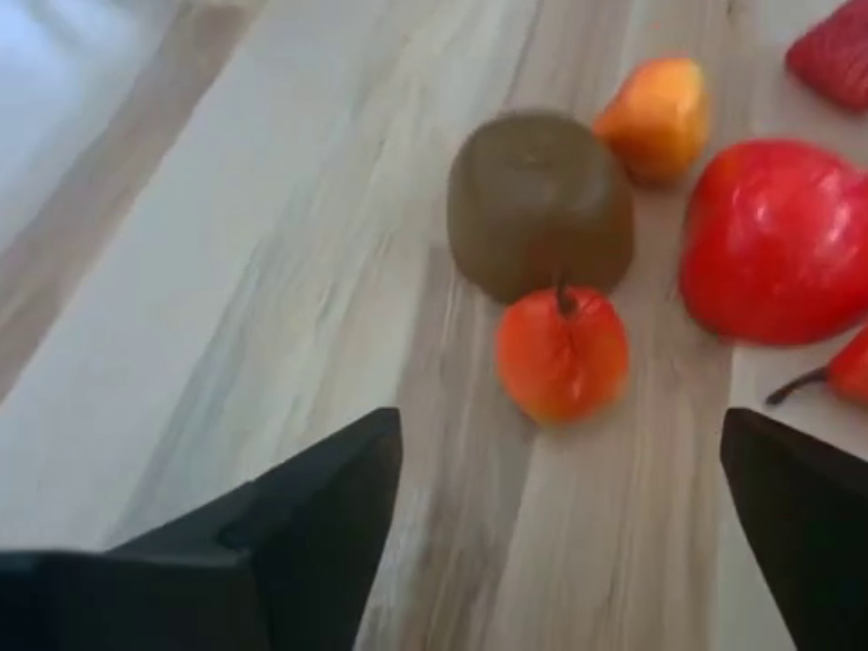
Input: If the small red fruit seen at (x=561, y=340) and the large red fruit seen at (x=798, y=245) were both pushed rightward across the camera's view, which of the large red fruit seen at (x=798, y=245) or the small red fruit seen at (x=561, y=340) would be in the lead?
Output: The large red fruit
Input: To tow the large red fruit seen at (x=798, y=245) over to the small red fruit seen at (x=561, y=340), which way should the robot drag it, right or left?
Output: Left
